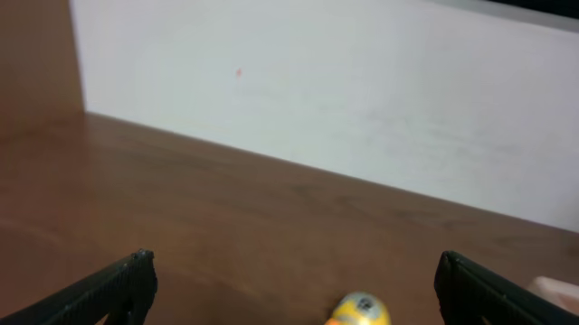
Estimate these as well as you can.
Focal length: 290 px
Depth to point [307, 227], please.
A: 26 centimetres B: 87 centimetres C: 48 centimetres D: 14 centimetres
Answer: C
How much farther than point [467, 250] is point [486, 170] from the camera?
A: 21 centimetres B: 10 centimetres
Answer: B
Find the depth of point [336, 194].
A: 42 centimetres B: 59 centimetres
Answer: B
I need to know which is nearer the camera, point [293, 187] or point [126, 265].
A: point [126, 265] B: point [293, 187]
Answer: A
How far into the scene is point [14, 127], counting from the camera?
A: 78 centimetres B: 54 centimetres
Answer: B
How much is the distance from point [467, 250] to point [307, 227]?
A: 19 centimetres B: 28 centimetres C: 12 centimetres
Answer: B
